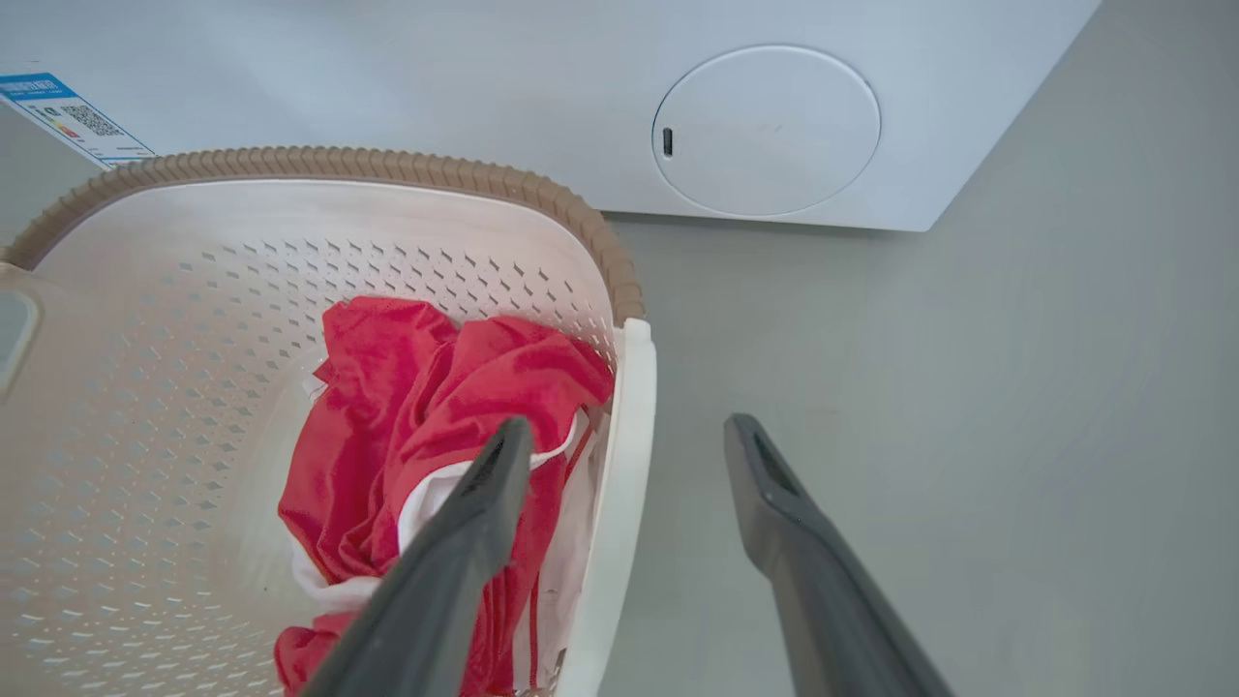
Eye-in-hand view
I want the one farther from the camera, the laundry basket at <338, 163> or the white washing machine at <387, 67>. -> The white washing machine
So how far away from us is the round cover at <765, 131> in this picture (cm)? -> 22.7 centimetres
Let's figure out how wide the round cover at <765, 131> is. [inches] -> 4.2 inches
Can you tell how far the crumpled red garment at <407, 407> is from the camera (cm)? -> 23.6 centimetres
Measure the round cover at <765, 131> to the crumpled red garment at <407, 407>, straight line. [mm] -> 220 millimetres
